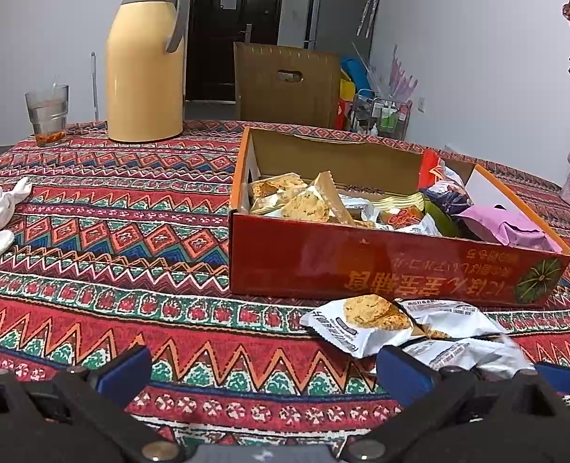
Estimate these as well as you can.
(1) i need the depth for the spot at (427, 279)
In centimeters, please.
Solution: about 26.3 centimeters
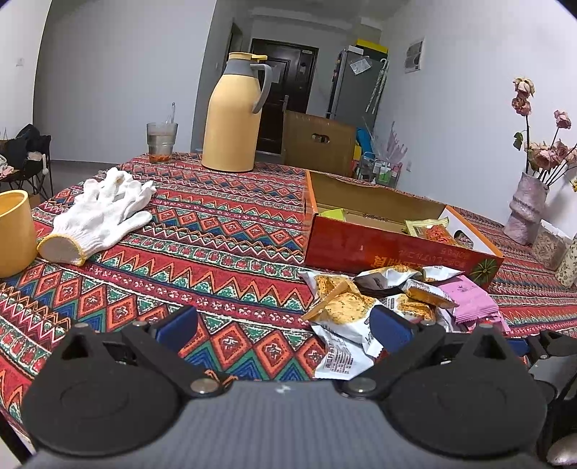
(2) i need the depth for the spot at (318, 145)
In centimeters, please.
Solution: about 126.6 centimeters
